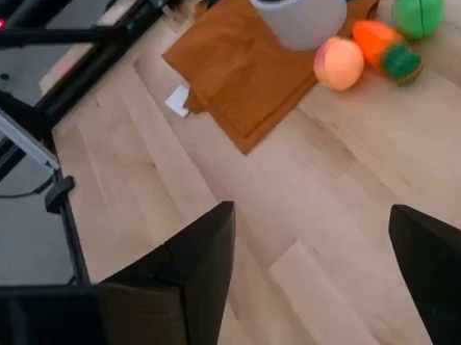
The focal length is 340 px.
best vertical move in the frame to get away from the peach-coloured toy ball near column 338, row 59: down
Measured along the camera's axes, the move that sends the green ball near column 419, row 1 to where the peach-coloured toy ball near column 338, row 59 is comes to 0.072 m to the left, 0.049 m down and 0.018 m forward.
